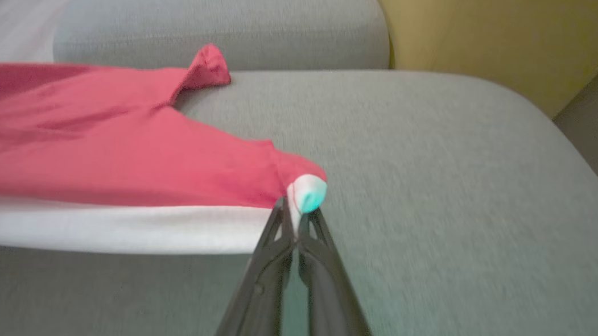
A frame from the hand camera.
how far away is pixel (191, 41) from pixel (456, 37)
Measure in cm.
Around 37.3 centimeters.
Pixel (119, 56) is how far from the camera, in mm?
411 millimeters.
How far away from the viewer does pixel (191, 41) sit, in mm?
Looks like 416 millimeters.
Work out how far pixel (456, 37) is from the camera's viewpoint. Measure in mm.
390 millimeters.
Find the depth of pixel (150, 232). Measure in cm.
Depth: 16.1 centimeters.
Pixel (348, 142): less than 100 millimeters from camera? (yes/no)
no
